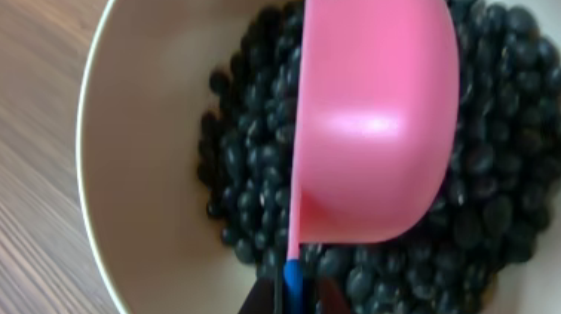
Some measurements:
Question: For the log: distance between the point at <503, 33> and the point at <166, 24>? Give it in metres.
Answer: I get 0.114 m.

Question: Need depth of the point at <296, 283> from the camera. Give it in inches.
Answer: Around 3.5 in.

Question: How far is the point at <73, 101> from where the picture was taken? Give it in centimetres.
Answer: Estimated at 30.4 cm.

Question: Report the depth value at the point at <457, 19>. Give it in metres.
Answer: Close to 0.157 m.

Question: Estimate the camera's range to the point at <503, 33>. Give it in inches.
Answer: 6.0 in or so.

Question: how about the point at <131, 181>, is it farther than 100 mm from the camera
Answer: yep

